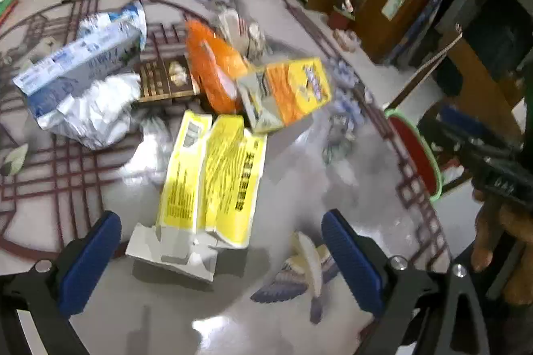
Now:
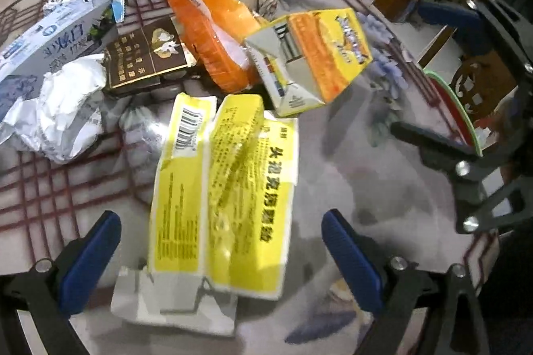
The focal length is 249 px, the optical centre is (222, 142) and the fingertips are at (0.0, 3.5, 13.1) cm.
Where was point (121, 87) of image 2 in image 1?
[145, 102]
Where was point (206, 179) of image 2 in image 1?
[202, 168]
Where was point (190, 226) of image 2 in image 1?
[189, 198]
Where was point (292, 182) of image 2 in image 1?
[259, 175]
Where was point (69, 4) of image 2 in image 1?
[106, 29]
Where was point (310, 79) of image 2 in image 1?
[276, 109]
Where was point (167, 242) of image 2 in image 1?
[173, 206]
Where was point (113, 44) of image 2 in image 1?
[138, 68]
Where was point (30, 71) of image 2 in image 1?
[74, 76]
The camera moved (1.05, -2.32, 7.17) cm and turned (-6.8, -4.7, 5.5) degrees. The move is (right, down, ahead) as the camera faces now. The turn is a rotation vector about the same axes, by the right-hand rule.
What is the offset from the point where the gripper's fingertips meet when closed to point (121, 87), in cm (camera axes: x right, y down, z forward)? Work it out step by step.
In image 1: (145, 102)
Lens distortion: too large to triangulate
Depth by eye: about 16.8 cm
Right of the camera: about -7.4 cm
Down from the camera: about -4.0 cm
Offset = (right, down, depth) - fingertips = (-7.4, -4.0, 16.8) - (0.0, 3.5, 13.1) = (-7.4, -7.5, 3.7) cm
Between the fingers? no
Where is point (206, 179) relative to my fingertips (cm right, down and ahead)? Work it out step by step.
In image 1: (202, 168)
Lens distortion: small
Without the rotation = (202, 168) rotated by (6.8, 4.7, -5.5) degrees = (224, 139)
Shift in y = 139 - 179 = -40 px
Pixels from centre = 139 - 142 = -3 px
Depth = (focal length * move down - pixels from centre * move ahead) / shift = (249 * (-2.32) - (-3) * 7.17) / (-40) = (-577.68 - (-21.51)) / (-40) = -556.17 / (-40) = 13.9 cm
Right of the camera = (x - centre x) * depth / focal length = (206 - 222) * 13.9 / 249 = -0.9 cm
Down from the camera = (y - centre y) * depth / focal length = (179 - 142) * 13.9 / 249 = 2.1 cm
Offset = (right, down, depth) - fingertips = (-0.9, 2.1, 13.9) - (0.0, 3.5, 13.1) = (-0.9, -1.4, 0.8) cm
Between the fingers? maybe
